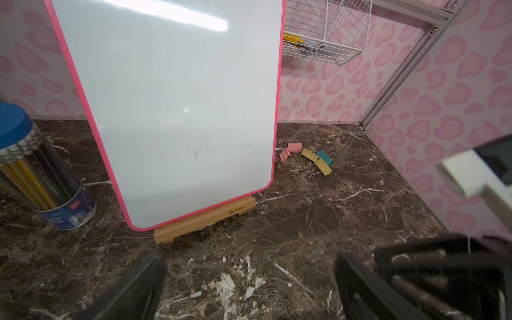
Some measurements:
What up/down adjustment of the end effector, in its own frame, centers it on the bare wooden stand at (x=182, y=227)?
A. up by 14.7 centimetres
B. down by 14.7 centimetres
B

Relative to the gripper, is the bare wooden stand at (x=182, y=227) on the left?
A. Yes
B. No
A

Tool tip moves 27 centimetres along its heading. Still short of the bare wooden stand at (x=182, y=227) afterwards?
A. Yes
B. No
B

